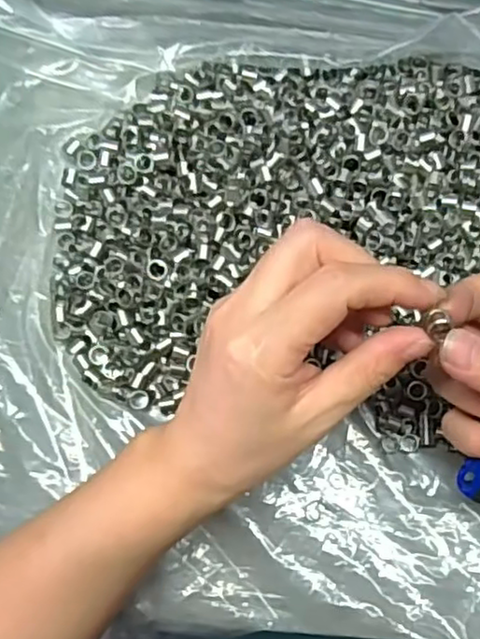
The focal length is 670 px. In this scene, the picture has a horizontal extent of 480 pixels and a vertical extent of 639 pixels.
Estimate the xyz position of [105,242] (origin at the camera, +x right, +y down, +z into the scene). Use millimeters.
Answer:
(-67, -36, 372)

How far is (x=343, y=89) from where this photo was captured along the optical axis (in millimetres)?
369

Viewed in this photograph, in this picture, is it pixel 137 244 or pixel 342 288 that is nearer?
pixel 342 288

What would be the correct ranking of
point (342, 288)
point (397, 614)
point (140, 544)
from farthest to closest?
point (397, 614) > point (140, 544) > point (342, 288)

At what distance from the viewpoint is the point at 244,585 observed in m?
0.33

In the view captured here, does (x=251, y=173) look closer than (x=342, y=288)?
No

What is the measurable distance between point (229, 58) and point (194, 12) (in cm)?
2.8

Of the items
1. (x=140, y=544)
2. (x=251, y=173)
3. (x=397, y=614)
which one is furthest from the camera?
(x=251, y=173)

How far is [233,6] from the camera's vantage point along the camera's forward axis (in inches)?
15.40

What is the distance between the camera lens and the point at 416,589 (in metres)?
0.32

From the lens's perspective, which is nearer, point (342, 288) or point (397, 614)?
point (342, 288)

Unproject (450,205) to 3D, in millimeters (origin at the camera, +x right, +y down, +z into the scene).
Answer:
(112, -58, 352)

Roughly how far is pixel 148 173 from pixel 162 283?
0.06 metres

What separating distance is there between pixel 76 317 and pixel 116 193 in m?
0.07

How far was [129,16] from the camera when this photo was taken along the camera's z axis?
397mm

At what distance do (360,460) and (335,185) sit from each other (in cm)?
14.4

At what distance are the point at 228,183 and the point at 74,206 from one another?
0.282 feet

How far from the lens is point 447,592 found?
320 millimetres

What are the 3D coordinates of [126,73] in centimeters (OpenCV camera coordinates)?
(-5.9, -13.2, 41.1)

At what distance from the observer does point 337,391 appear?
0.25 meters

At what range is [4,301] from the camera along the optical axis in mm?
377

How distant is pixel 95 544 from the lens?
28.1 centimetres

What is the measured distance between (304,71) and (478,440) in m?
0.22
